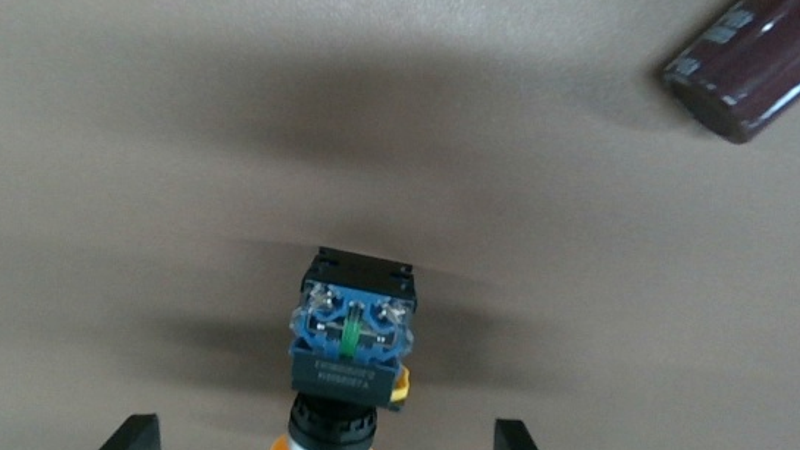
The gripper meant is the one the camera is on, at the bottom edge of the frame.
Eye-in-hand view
**Verify: TCP axis passes within 24 millimetres of the yellow button at column 336, row 443.
Options: Yes | No**
Yes

**How far forward must the end effector still travel before its fingertips draw level with the yellow button at column 336, row 443 in mm?**
14 millimetres

